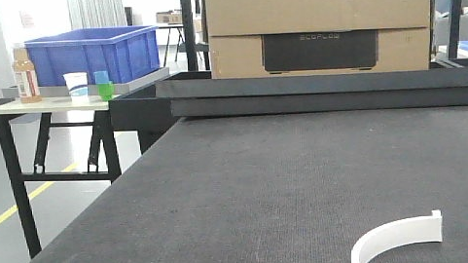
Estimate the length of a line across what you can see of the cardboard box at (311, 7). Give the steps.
Actual span ≈ 45.7 cm
Opposite edges: (206, 7), (429, 7)
Span in pixels = 429 - 206 = 223 px
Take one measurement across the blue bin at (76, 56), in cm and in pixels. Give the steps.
Actual span ≈ 44.4 cm
Opposite edges: (31, 59), (156, 53)
Span in pixels = √((156 - 31)² + (59 - 53)²) = 125 px
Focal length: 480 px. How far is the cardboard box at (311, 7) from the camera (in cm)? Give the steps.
Distance = focal length × actual span / span in pixels = 480 × 45.7 / 223 = 98.4 cm
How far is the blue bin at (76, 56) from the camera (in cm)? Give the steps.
Distance = focal length × actual span / span in pixels = 480 × 44.4 / 125 = 170.5 cm
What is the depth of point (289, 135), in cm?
87.8
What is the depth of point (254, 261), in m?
0.459
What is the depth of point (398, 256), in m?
0.451
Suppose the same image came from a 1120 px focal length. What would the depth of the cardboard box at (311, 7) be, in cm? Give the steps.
Distance = focal length × actual span / span in pixels = 1120 × 45.7 / 223 = 229.5 cm
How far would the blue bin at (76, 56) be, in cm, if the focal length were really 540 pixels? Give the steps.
Distance = focal length × actual span / span in pixels = 540 × 44.4 / 125 = 191.8 cm
